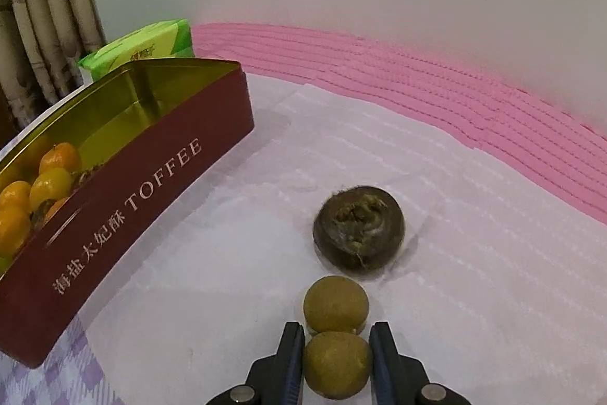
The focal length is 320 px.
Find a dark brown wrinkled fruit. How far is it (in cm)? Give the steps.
Position in the image: (359, 227)
Endpoints: (313, 228), (404, 228)
Size in the image = 404 - 313 = 91 px
Real size ≈ 4.0 cm
Distance from the camera = focal length · real size / size in the image = 320 · 4.0 / 91 = 14.1 cm
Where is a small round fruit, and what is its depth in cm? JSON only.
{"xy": [336, 359], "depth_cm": 10.5}
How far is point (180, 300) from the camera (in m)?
0.14
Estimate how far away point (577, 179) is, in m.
0.19
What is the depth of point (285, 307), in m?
0.14
